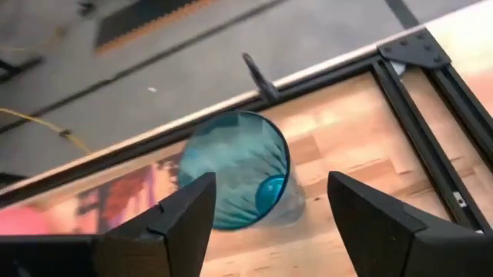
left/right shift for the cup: Left 2.4 centimetres.
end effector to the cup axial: 11.5 centimetres.
